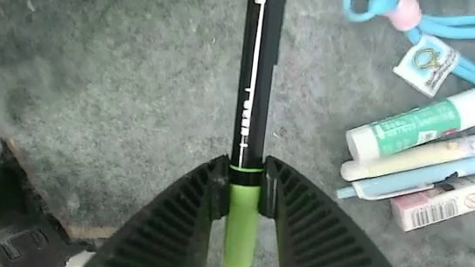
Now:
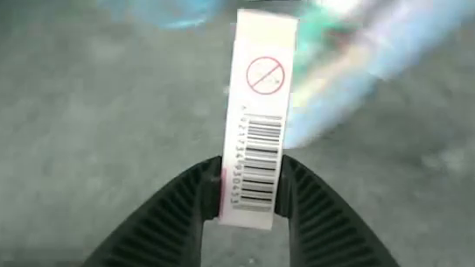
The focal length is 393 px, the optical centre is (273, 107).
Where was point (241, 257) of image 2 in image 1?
[277, 260]
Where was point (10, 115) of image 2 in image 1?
[150, 60]
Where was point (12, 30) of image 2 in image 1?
out of view
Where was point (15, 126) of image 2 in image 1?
[149, 71]
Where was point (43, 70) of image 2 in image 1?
[197, 36]
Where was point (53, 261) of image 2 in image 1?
[122, 197]
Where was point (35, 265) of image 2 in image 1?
[104, 194]
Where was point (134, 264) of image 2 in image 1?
on the gripper
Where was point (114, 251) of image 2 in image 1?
on the gripper
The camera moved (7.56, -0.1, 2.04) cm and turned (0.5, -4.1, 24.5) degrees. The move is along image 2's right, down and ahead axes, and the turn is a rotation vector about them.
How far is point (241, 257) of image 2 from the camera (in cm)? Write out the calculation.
Match in image 1: (277, 260)
Lens distortion: small
Without the rotation = (277, 260) rotated by (-0.5, 4.1, -24.5) degrees = (369, 244)
Shift in x = 369 − 241 = 128 px
Pixels from centre = 369 − 273 = 96 px
Depth = (focal length × move right − pixels from centre × move ahead) / shift = (393 × 7.56 − 96 × 2.04) / 128 = (2971.08 − 195.84) / 128 = 2775.24 / 128 = 21.7 cm
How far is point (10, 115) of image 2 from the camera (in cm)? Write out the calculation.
Match in image 1: (150, 60)
Lens distortion: small
Without the rotation = (150, 60) rotated by (-0.5, 4.1, -24.5) degrees = (172, 113)
Shift in x = 172 − 10 = 162 px
Pixels from centre = 172 − 273 = -101 px
Depth = (focal length × move right − pixels from centre × move ahead) / shift = (393 × 7.56 − (-101) × 2.04) / 162 = (2971.08 − (-206.04)) / 162 = 3177.12 / 162 = 19.6 cm
